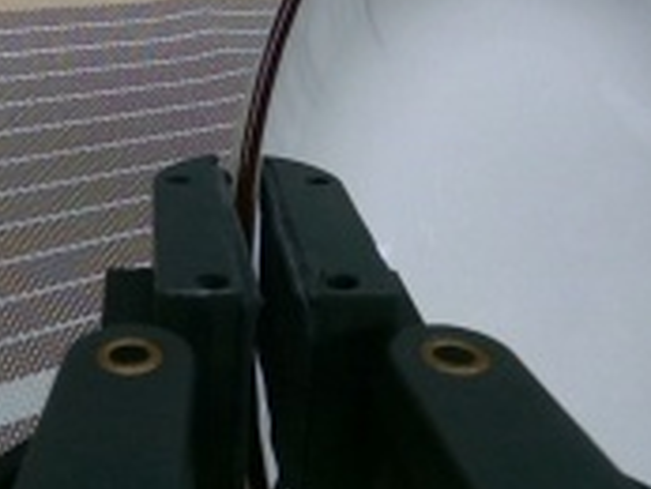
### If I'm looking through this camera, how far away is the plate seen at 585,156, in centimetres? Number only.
19.5

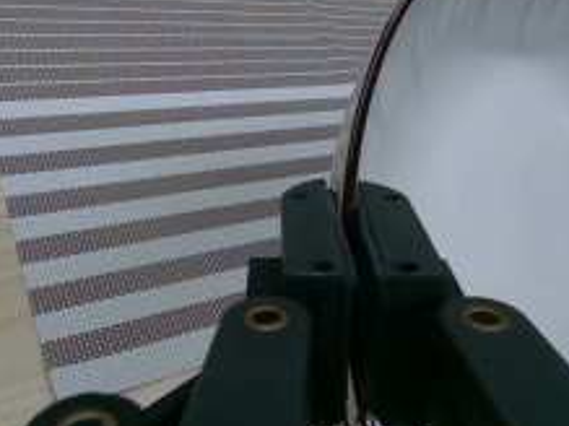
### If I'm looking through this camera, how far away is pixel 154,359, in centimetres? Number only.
21.2

